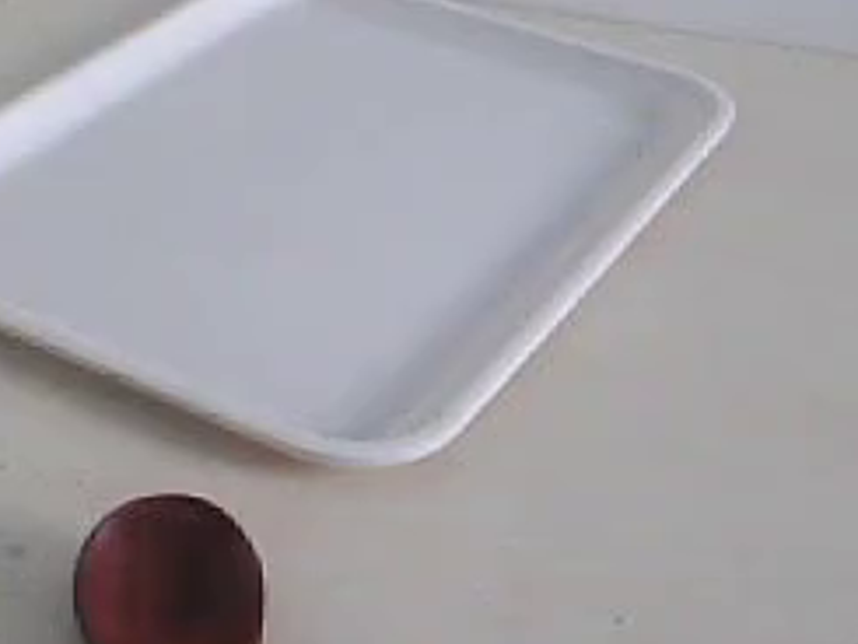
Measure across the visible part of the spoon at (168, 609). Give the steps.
Physical span ≈ 4.1 cm
Edge pixels: (75, 609), (264, 609)
Span in the image = 264 - 75 = 189 px
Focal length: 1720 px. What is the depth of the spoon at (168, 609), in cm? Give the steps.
Distance = focal length * physical span / span in the image = 1720 * 4.1 / 189 = 37.3 cm
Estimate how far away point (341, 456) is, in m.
0.42
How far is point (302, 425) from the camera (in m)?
0.44
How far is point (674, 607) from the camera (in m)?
0.40
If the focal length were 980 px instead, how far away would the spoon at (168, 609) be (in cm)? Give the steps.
Distance = focal length * physical span / span in the image = 980 * 4.1 / 189 = 21.3 cm
